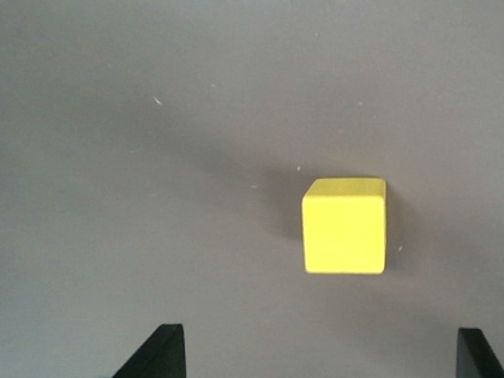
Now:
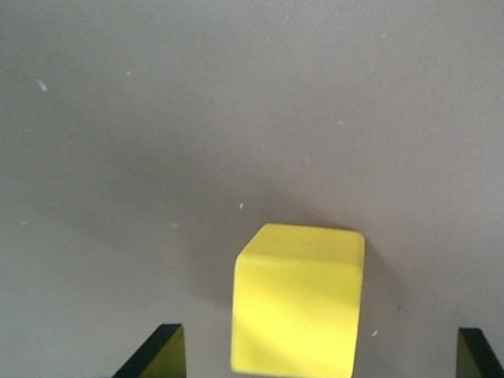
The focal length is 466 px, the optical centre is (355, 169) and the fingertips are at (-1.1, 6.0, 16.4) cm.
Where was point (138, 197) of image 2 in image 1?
[227, 170]
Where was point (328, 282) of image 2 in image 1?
[362, 209]
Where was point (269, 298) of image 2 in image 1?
[325, 223]
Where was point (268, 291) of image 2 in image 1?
[323, 219]
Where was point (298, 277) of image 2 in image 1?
[342, 207]
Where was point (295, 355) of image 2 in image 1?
[345, 260]
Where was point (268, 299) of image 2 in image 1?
[324, 224]
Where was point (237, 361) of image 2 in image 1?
[309, 265]
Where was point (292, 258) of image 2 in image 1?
[337, 196]
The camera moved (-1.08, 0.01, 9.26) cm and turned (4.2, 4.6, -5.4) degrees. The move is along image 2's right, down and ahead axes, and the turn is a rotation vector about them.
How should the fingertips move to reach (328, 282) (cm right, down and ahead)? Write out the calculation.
Same point in image 1: (362, 209)
Lens distortion: small
With the camera's turn undone = (362, 209) rotated by (-4.2, -4.6, 5.4) degrees = (319, 243)
Disparity in y = 243 − 282 = -39 px
Pixels from centre = 243 − 169 = 74 px
Depth = (focal length × move down − pixels from centre × move ahead) ÷ disparity = (466 × 0.01 − 74 × 9.26) ÷ (-39) = (4.66 − 685.24) ÷ (-39) = -680.58 ÷ (-39) = 17.5 cm
Right of the camera = (x − centre x) × depth ÷ focal length = (328 − 355) × 17.5 ÷ 466 = -1.0 cm
Down from the camera = (y − centre y) × depth ÷ focal length = (282 − 169) × 17.5 ÷ 466 = 4.2 cm
Offset = (right, down, depth) − fingertips = (-1.0, 4.2, 17.5) − (-1.1, 6.0, 16.4) = (0.1, -1.8, 1.1) cm
Between the fingers? maybe
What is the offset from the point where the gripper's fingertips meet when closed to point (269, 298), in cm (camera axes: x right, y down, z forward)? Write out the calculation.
Same point in image 1: (325, 223)
Lens distortion: small
With the camera's turn undone = (325, 223) rotated by (-4.2, -4.6, 5.4) degrees = (280, 254)
Disparity in y = 254 − 298 = -44 px
Pixels from centre = 254 − 169 = 85 px
Depth = (focal length × move down − pixels from centre × move ahead) ÷ disparity = (466 × 0.01 − 85 × 9.26) ÷ (-44) = (4.66 − 787.1) ÷ (-44) = -782.44 ÷ (-44) = 17.8 cm
Right of the camera = (x − centre x) × depth ÷ focal length = (269 − 355) × 17.8 ÷ 466 = -3.3 cm
Down from the camera = (y − centre y) × depth ÷ focal length = (298 − 169) × 17.8 ÷ 466 = 4.9 cm
Offset = (right, down, depth) − fingertips = (-3.3, 4.9, 17.8) − (-1.1, 6.0, 16.4) = (-2.2, -1.1, 1.4) cm
Between the fingers? no
